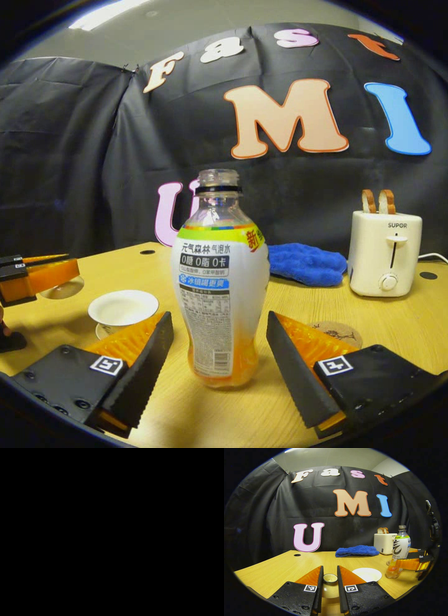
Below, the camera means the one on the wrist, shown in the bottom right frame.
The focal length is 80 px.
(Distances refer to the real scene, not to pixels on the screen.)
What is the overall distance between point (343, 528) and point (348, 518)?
12.2 cm

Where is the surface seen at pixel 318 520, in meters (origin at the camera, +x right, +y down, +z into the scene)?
(-0.172, -0.133, 0.730)

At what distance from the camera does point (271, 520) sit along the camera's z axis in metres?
0.572

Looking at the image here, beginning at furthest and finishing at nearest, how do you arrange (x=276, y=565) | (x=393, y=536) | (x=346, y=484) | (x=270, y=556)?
(x=346, y=484) > (x=270, y=556) > (x=393, y=536) > (x=276, y=565)

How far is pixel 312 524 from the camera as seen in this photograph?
2.375ft

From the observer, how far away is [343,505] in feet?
2.237

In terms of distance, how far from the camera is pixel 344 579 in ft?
0.268

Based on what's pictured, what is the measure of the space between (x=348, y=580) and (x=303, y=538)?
0.728 meters

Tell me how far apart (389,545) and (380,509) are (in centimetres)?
50.4

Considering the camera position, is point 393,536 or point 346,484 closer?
point 393,536

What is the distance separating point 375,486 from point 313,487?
791mm

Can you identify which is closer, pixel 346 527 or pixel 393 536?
pixel 393 536

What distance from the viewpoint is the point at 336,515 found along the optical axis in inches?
28.16

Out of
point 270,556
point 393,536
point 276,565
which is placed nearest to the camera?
point 276,565

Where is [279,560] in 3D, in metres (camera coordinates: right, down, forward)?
(-0.366, 0.213, 0.355)

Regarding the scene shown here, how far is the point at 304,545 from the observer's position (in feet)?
2.158

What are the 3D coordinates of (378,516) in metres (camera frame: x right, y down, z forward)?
(0.485, -0.201, 0.727)

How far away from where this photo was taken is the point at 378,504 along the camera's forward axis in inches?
28.29

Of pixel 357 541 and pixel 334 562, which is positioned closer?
pixel 334 562

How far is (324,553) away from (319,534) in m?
0.203

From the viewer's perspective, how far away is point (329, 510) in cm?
71.4

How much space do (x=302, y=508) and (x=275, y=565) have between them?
0.684 m

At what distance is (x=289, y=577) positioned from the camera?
0.646 ft
